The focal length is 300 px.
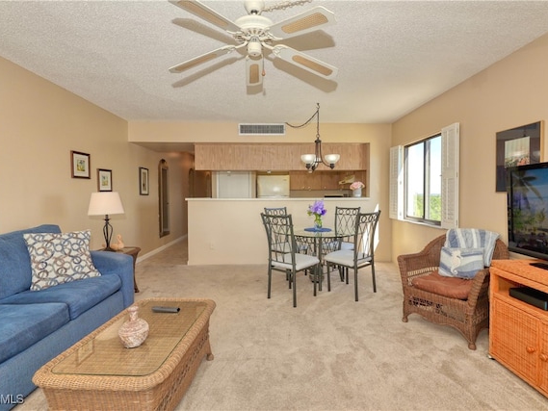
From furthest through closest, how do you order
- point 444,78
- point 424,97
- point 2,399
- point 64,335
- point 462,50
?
point 424,97, point 444,78, point 462,50, point 64,335, point 2,399

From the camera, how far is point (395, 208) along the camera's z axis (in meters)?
5.12

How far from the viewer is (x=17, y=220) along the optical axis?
2.86 metres

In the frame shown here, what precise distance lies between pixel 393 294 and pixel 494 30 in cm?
281

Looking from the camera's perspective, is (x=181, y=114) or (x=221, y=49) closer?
(x=221, y=49)

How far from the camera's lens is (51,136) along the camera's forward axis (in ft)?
10.9

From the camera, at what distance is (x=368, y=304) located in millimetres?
3354

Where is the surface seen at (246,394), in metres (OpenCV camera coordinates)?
(-0.18, 1.19, 1.85)

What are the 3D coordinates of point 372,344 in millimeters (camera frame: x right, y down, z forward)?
(813, 1153, 2479)

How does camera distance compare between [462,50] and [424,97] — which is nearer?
[462,50]

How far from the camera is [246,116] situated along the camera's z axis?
4.90m

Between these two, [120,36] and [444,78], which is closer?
[120,36]

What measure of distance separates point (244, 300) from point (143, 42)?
9.15 feet

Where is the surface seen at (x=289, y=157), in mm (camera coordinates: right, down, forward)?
(286, -915, 5640)

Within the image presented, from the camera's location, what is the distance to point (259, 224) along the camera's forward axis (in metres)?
5.36

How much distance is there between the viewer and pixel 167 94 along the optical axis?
12.4ft

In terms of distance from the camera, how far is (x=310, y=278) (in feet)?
13.7

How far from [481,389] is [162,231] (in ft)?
20.6

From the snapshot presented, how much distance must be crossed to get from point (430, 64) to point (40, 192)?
14.1ft

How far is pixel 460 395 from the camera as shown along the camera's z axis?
1.86 meters

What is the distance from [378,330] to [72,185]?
3919 millimetres

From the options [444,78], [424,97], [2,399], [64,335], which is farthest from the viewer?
[424,97]

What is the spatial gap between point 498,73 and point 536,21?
0.70 meters
